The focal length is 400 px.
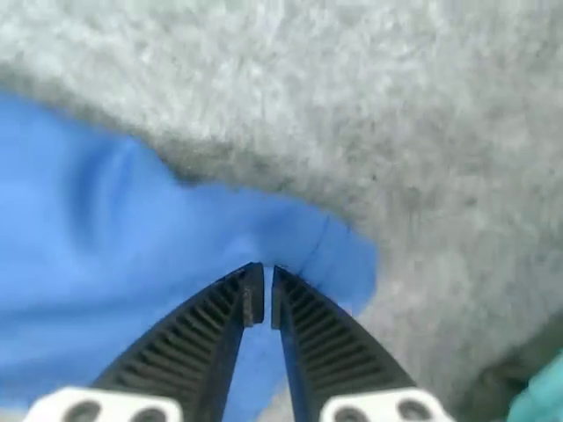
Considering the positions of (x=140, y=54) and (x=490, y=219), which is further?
(x=490, y=219)

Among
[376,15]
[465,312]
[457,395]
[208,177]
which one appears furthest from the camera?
[457,395]

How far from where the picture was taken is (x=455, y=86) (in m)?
0.117

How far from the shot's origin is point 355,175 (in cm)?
13.0

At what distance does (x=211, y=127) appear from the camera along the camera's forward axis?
12.4cm

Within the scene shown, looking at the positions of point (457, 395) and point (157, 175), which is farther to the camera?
point (457, 395)

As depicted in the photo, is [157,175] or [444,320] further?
[444,320]

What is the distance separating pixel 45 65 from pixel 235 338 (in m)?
0.098

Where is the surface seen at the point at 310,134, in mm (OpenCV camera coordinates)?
(6, -24, 124)

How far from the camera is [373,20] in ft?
0.360

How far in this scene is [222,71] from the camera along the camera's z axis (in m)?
0.117

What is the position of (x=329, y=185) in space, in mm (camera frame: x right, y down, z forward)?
(13, -9, 132)

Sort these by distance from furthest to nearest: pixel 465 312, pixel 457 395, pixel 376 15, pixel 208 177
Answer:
pixel 457 395, pixel 465 312, pixel 208 177, pixel 376 15

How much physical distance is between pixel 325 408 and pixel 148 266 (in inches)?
3.08

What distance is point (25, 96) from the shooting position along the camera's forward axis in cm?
12.1

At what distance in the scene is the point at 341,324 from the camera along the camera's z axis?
4.05 inches

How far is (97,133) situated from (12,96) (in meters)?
0.030

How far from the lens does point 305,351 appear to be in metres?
0.094

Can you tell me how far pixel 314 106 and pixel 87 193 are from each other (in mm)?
73

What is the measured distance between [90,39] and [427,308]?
14.6cm

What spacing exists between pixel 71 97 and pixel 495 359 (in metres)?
0.184

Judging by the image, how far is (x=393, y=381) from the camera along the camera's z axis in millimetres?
83

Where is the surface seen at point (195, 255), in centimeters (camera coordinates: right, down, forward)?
(-3.1, 1.4, 12.9)
